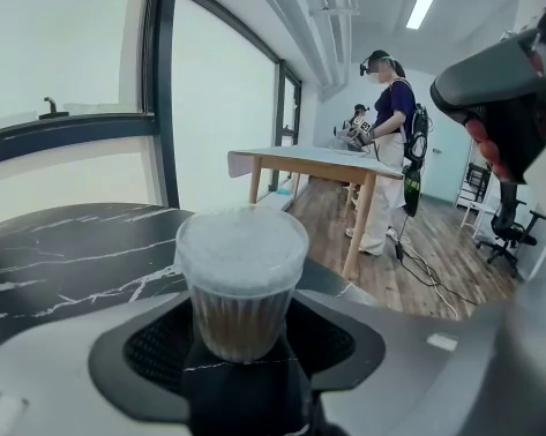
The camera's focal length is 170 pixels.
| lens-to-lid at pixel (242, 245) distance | 0.087 meters |
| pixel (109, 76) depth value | 0.384 meters |
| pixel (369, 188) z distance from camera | 0.759 meters |
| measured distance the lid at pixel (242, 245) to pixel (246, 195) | 1.766 meters |
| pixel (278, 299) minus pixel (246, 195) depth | -1.730 meters |
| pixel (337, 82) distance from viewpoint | 2.886 meters |
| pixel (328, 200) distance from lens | 2.558 meters |
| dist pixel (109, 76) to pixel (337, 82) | 3.826 meters |
